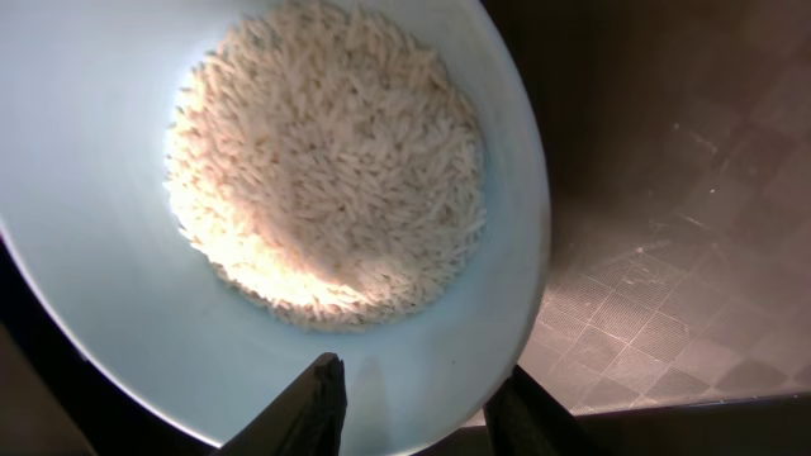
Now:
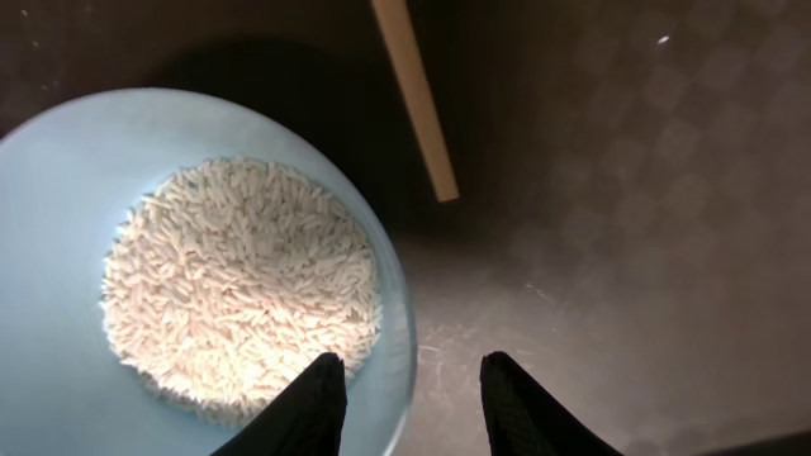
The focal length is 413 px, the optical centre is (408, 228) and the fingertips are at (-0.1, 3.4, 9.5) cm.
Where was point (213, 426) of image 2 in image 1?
[285, 324]
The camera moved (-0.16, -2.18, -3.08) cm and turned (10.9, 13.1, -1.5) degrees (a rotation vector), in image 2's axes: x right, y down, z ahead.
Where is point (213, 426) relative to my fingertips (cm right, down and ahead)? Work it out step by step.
In image 1: (285, 324)
Lens distortion: small
Corrected for the turn = (285, 324) rotated by (-10.9, -13.1, 1.5) degrees = (155, 423)
Shift in x = 155 - 213 = -58 px
Pixels from centre = 155 - 408 = -253 px
Depth = (focal length * move right - pixels from centre * move ahead) / shift = (413 * (-0.16) - (-253) * (-3.08)) / (-58) = (-66.08 - 779.24) / (-58) = -845.32 / (-58) = 14.6 cm
Right of the camera = (x - centre x) * depth / focal length = (213 - 408) * 14.6 / 413 = -6.9 cm
Down from the camera = (y - centre y) * depth / focal length = (426 - 228) * 14.6 / 413 = 7.0 cm
Offset = (right, down, depth) - fingertips = (-6.9, 7.0, 14.6) - (-0.1, 3.4, 9.5) = (-6.8, 3.6, 5.1) cm
Would closing now pinch that exact spot? no
